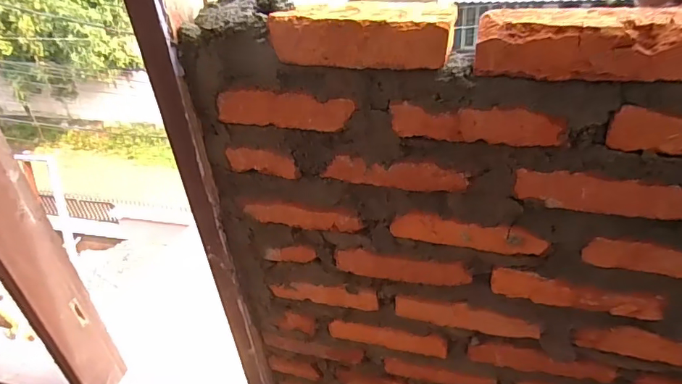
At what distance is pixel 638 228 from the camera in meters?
0.48

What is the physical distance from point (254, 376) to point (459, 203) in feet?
1.93

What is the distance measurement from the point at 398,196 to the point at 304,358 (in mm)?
424

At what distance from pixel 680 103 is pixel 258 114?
0.44m

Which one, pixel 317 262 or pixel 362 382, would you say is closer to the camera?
pixel 317 262

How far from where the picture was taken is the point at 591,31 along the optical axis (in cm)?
38.9

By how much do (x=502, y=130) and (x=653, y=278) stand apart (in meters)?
0.26

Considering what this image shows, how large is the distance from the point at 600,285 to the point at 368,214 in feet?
0.96

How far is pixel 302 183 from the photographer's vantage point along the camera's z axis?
22.96 inches

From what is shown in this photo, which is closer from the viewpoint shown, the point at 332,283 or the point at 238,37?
the point at 238,37

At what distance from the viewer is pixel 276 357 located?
84.8 cm

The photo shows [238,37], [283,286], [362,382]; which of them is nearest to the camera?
[238,37]

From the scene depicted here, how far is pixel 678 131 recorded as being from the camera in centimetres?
41.8

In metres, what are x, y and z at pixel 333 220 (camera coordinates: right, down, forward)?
(-0.011, 0.039, 0.603)

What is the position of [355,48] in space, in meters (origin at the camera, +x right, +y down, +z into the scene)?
(0.015, -0.148, 0.458)

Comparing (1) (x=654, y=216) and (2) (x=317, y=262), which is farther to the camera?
(2) (x=317, y=262)

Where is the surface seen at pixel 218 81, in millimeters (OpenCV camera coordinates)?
(-147, -133, 537)

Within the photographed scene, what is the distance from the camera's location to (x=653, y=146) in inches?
17.00

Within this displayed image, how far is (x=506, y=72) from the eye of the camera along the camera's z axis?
43.0 centimetres

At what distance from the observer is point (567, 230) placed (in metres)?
0.51

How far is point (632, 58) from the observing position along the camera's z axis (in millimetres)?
390

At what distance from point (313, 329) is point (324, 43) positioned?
18.92 inches

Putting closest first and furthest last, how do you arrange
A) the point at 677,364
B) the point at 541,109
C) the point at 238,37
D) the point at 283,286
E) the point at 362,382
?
the point at 541,109 < the point at 238,37 < the point at 677,364 < the point at 283,286 < the point at 362,382
